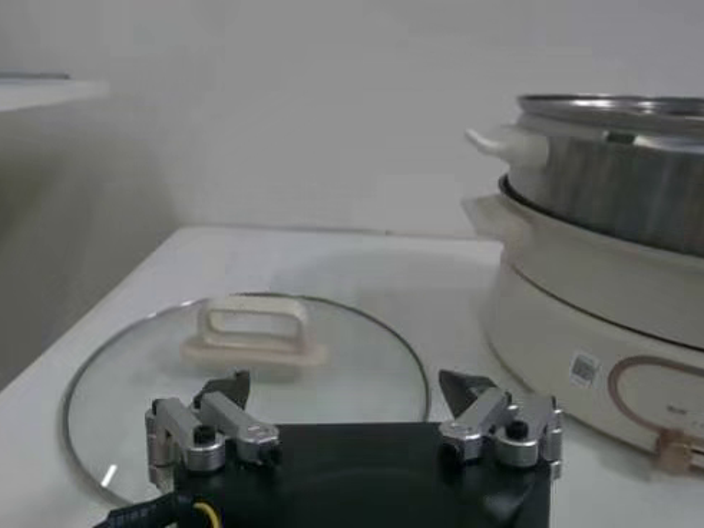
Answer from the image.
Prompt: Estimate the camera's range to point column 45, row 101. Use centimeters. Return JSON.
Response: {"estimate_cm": 43.8}

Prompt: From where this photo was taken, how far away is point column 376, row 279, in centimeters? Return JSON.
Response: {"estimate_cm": 57.8}

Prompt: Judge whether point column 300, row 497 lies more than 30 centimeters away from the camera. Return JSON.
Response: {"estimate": false}

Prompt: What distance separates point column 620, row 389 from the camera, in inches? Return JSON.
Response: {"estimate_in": 12.6}

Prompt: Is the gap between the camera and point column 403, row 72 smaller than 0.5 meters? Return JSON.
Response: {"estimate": false}

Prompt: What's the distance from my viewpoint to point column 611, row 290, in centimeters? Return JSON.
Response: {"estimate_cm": 31.0}

